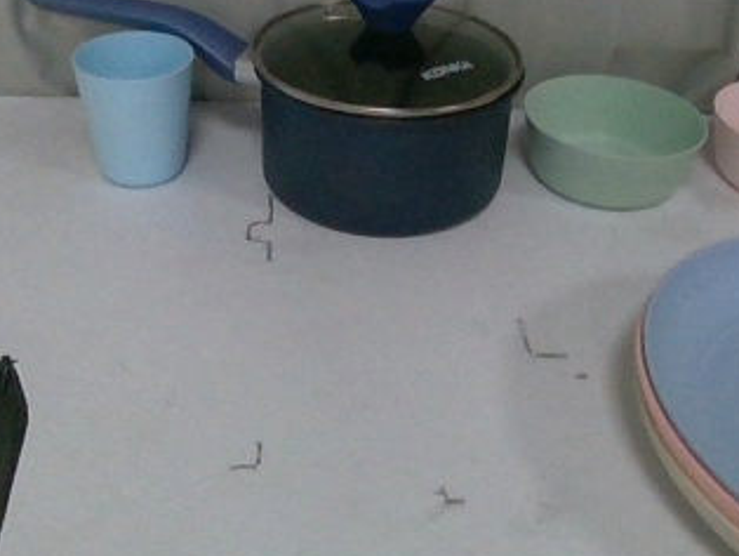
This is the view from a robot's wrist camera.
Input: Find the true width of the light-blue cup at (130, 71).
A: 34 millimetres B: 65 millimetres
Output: B
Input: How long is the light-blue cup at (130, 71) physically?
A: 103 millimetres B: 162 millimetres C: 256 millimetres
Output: A
